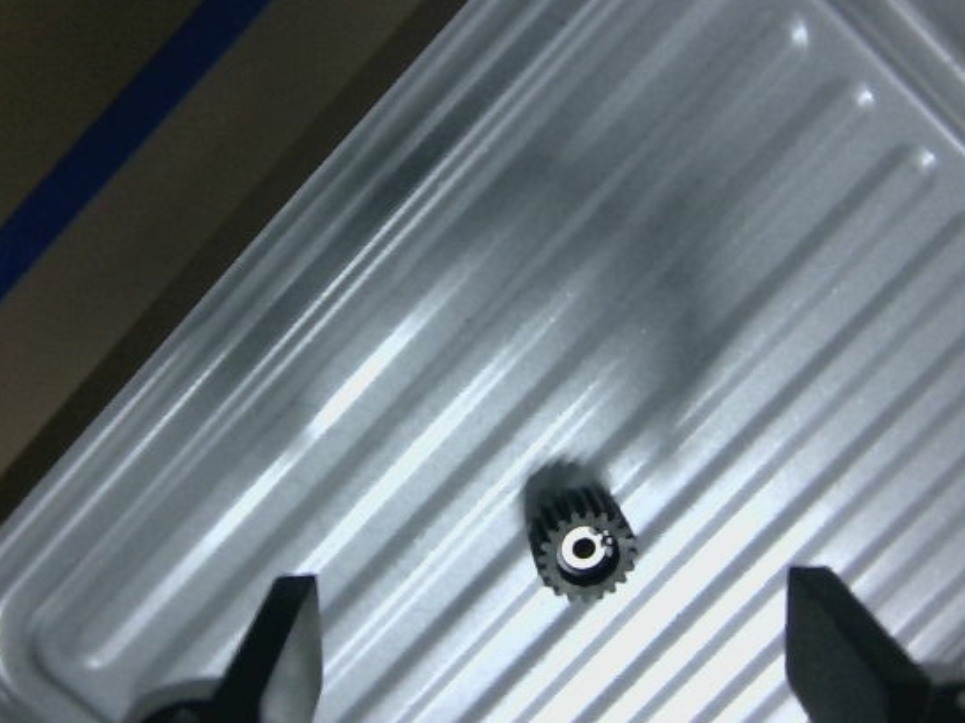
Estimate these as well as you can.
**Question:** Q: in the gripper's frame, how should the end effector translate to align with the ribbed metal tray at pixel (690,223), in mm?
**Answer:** 31 to the right and 72 up

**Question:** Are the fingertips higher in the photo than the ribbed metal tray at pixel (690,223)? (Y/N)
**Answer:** N

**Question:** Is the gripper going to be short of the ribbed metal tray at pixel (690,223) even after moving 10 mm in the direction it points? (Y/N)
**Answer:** Y

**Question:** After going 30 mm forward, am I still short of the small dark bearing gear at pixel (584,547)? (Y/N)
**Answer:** N

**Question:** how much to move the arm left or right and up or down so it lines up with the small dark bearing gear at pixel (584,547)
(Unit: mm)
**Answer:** 8 to the right and 4 up

